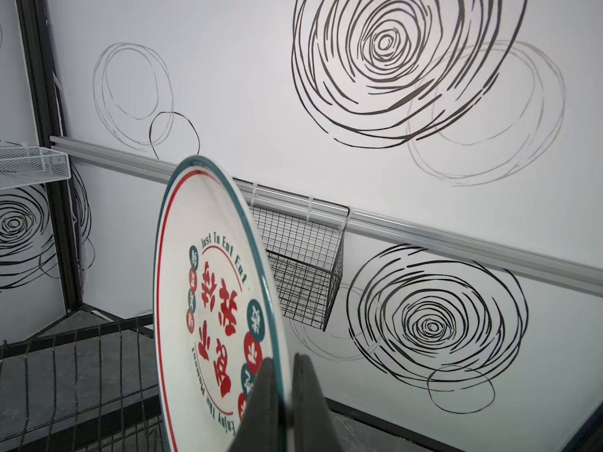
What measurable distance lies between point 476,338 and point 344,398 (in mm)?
311

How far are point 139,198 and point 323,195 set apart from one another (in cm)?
43.6

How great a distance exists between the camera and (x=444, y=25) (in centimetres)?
37.4

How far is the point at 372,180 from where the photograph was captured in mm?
457

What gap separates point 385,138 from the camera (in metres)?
0.434

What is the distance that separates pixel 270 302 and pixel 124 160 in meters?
0.576

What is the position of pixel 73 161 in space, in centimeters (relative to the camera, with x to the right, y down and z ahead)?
(-56.5, -14.9, 58.7)

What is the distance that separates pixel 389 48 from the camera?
395 millimetres

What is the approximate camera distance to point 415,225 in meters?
0.450

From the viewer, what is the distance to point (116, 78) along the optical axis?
49.8 cm

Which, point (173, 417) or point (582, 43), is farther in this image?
point (582, 43)

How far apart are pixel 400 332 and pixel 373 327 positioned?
0.052 metres

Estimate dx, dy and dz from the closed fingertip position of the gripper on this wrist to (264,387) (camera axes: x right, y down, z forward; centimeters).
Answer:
(-0.5, -0.5, -2.0)

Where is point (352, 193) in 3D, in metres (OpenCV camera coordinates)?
(0.092, -0.055, 0.469)

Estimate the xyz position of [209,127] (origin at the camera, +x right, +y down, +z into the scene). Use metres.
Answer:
(-0.182, -0.181, 0.488)

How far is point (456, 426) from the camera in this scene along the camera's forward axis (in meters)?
0.566

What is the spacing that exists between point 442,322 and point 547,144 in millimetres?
323

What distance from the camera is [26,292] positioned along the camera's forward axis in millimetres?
559

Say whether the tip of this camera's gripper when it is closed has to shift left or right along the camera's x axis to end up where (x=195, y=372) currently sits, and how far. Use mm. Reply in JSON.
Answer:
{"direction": "left", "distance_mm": 64}

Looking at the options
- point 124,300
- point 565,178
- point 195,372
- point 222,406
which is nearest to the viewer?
point 222,406

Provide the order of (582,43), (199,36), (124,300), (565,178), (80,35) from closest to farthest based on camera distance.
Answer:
(582,43), (565,178), (199,36), (80,35), (124,300)

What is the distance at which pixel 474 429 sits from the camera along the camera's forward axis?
1.836 feet

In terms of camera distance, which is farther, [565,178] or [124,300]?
[124,300]

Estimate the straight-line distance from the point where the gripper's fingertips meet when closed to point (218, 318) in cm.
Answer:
6.2

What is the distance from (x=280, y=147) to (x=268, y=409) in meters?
0.444

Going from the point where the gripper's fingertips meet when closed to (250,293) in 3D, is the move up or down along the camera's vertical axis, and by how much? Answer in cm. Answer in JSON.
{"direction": "up", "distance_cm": 2.2}

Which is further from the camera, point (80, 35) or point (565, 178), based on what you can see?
point (80, 35)
